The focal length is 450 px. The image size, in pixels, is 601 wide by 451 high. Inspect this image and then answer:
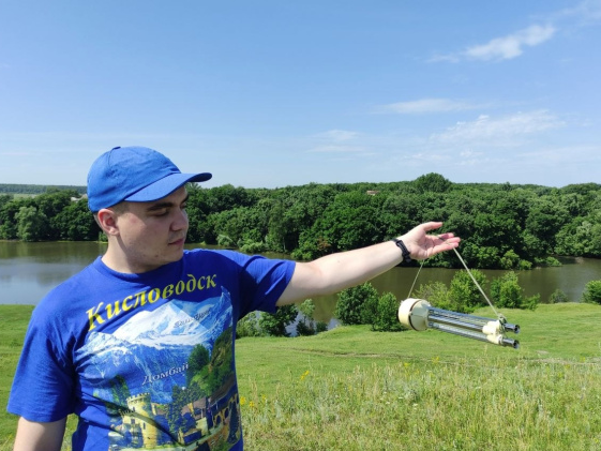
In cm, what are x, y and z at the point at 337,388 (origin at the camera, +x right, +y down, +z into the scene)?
(48, 208, 579)

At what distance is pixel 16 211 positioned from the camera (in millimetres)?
71486

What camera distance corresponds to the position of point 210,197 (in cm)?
7485

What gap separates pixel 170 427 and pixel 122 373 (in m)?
0.27

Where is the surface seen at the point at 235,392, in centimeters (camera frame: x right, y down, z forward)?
(-28, 70, 191)

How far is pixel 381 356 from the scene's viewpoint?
13.9 m

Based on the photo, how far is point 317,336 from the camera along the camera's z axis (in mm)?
21692

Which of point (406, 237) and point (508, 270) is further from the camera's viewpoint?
point (508, 270)

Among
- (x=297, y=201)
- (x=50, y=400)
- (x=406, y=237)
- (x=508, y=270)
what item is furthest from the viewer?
(x=297, y=201)

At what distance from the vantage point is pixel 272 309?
218 centimetres

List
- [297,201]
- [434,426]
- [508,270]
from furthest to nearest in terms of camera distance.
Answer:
[297,201] → [508,270] → [434,426]

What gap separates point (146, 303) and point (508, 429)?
3.54 meters

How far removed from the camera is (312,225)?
59948mm

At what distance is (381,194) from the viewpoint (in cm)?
6104

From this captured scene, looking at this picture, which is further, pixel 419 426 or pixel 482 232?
pixel 482 232

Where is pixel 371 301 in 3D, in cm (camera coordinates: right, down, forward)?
(407, 438, 2613)

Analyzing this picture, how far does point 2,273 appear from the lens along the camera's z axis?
145 ft

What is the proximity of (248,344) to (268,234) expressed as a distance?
43.8 m

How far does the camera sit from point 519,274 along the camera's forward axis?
42182 mm

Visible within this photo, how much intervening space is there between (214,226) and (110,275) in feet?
219

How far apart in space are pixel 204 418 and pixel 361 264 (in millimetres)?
988

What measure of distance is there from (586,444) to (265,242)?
57934 millimetres
